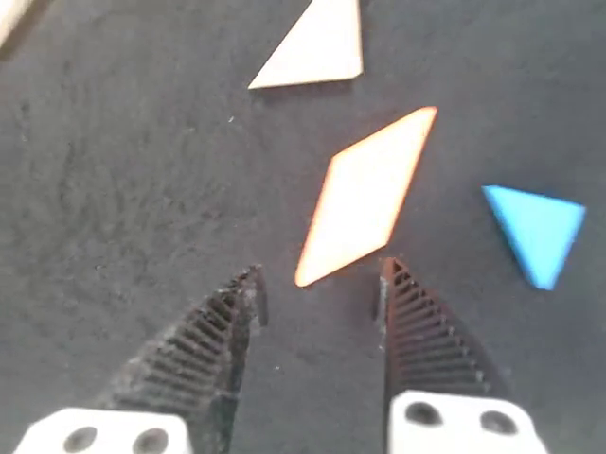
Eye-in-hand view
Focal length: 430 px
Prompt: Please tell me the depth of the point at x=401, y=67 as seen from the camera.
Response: About 150 millimetres

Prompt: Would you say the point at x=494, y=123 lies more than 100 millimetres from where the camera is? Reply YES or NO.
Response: YES

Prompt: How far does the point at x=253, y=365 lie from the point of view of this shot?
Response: About 181 millimetres

